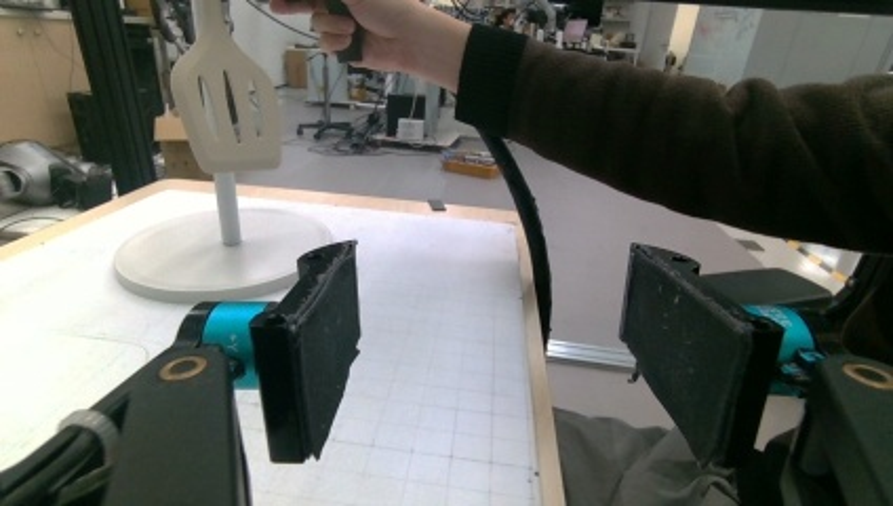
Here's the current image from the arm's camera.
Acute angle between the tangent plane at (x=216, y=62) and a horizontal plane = 81°
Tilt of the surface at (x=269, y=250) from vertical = 90°
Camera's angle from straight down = 65°
